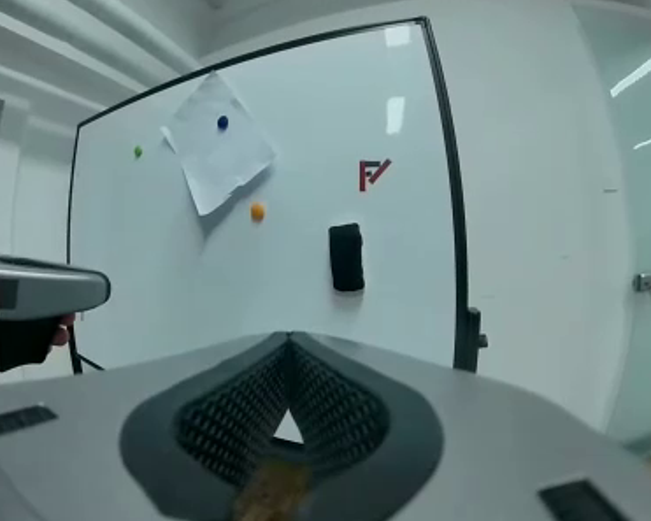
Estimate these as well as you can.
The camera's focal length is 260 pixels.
### Point column 244, row 121 is how far from the camera?
About 50.3cm.

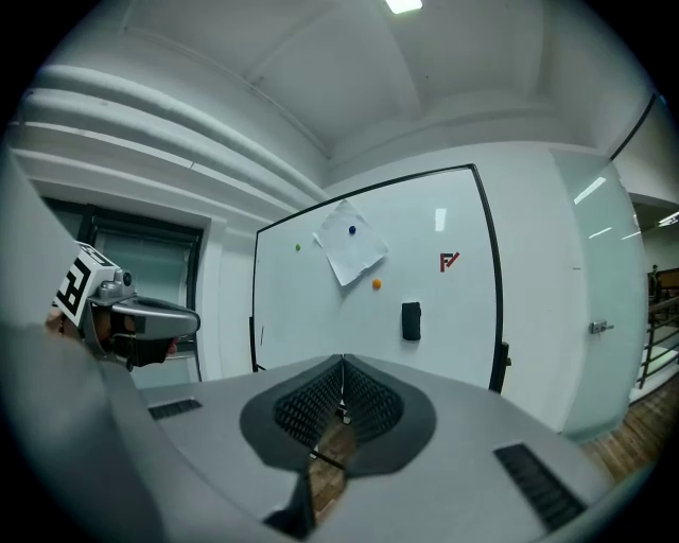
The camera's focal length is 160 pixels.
### Point column 406, row 219 is how far from the camera?
About 50.7cm.

